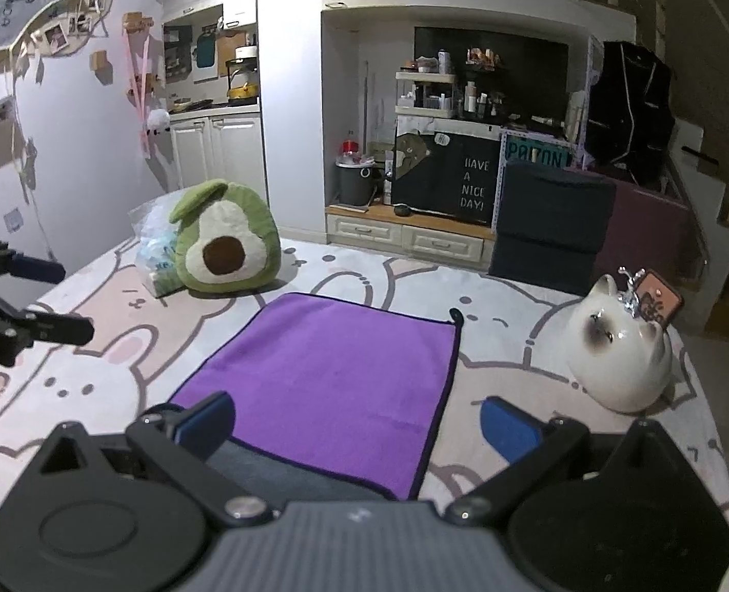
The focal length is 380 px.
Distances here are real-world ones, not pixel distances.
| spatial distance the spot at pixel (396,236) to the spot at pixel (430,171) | 0.45 m |
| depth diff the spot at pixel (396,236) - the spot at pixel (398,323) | 1.77 m |
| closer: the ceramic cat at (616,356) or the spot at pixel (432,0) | the ceramic cat at (616,356) |
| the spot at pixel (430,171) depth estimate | 2.12 m |
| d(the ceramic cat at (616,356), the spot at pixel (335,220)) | 2.17 m |
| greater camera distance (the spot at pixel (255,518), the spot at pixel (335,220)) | the spot at pixel (335,220) |
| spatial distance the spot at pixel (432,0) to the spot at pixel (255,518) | 2.13 m |
